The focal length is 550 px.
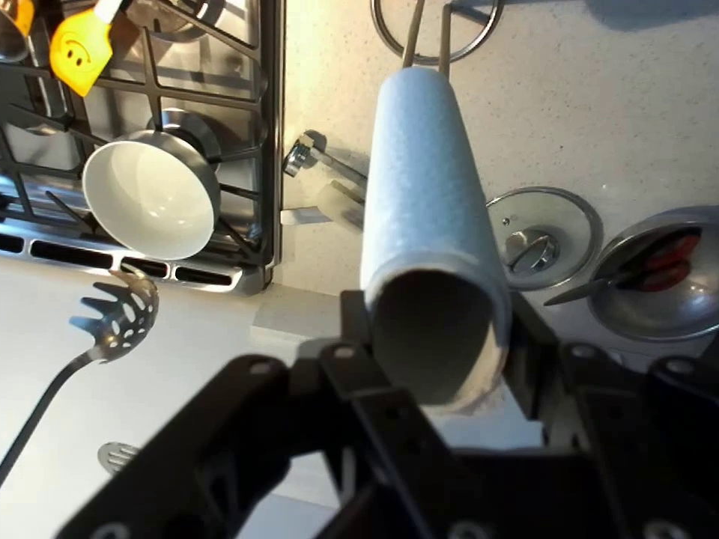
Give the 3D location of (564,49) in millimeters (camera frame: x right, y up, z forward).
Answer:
(219, 237, 607)

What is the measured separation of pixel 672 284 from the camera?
750 mm

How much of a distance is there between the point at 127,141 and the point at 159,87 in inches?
3.14

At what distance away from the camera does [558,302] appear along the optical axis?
2.558 feet

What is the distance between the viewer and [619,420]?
98 mm

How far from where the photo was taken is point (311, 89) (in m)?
0.672

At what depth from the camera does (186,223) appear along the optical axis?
2.428ft

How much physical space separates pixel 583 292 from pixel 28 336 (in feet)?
2.562

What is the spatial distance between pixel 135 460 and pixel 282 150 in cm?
66.3

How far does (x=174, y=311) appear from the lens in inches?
32.86

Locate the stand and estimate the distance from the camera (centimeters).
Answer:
(414, 38), 58.4 centimeters

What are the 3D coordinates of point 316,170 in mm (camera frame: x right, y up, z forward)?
(-59, 134, 742)

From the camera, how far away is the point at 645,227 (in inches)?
27.42

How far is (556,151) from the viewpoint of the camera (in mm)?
684

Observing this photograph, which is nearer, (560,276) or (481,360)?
(481,360)

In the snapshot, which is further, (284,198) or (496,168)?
(284,198)

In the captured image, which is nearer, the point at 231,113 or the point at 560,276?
the point at 231,113

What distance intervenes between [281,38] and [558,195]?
391 millimetres
